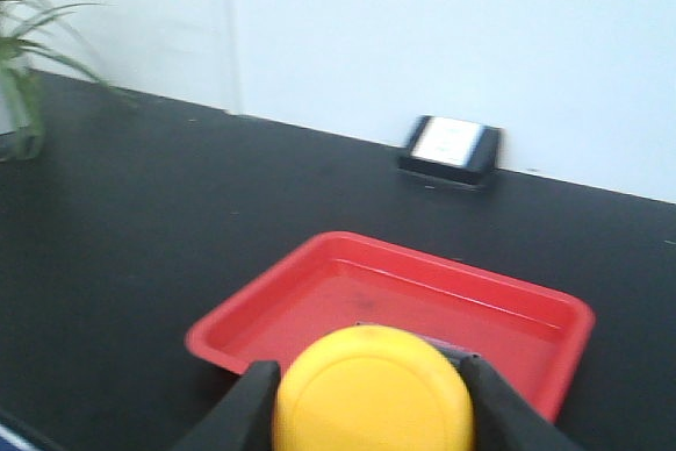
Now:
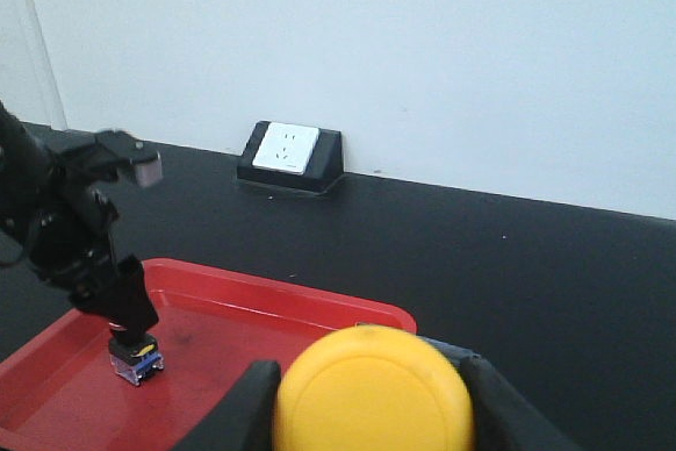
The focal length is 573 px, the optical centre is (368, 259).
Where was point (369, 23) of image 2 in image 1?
[546, 26]
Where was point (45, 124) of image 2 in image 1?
[222, 109]
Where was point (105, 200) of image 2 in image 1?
moved
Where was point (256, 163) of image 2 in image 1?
[417, 154]
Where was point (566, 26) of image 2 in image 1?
out of view
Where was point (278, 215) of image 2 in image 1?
[438, 204]
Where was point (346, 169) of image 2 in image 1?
[499, 165]
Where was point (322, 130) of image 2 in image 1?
[485, 127]
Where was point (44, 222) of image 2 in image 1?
moved
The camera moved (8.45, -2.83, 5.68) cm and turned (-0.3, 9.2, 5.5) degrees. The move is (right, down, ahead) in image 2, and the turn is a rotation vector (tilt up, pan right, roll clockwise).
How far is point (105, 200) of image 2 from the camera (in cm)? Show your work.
In image 1: it moved, so can't triangulate
Estimated depth ≈ 42.6 cm
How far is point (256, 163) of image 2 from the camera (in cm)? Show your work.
In image 1: (417, 154)
Lens distortion: small
Corrected for the turn = (417, 154) rotated by (0.3, -9.2, -5.5) degrees = (314, 151)
Shift in x = 314 − 256 = 58 px
Pixels from centre = 314 − 368 = -54 px
Depth = (focal length × move right − pixels from centre × move ahead) ÷ shift = (573 × 8.45 − (-54) × 5.68) ÷ 58 = (4841.85 − (-306.72)) ÷ 58 = 5148.57 ÷ 58 = 88.8 cm
